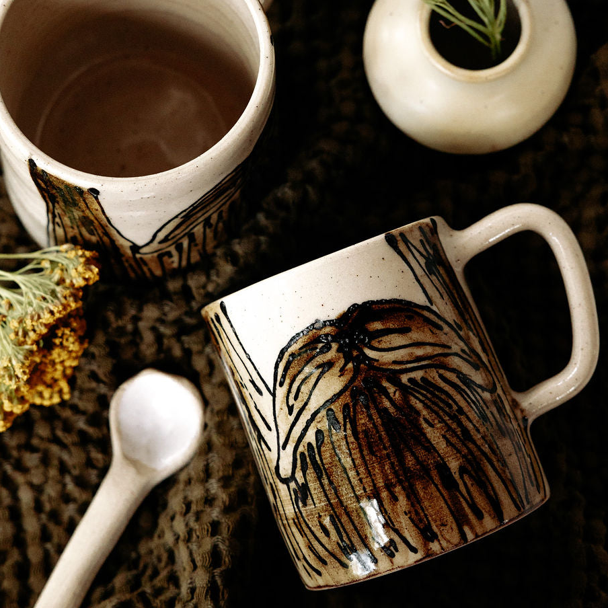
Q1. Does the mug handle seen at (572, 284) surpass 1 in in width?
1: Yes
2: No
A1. 1

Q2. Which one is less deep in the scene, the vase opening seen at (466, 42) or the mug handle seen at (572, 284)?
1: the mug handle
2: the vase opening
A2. 1

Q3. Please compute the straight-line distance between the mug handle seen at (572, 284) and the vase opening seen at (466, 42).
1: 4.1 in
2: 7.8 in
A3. 1

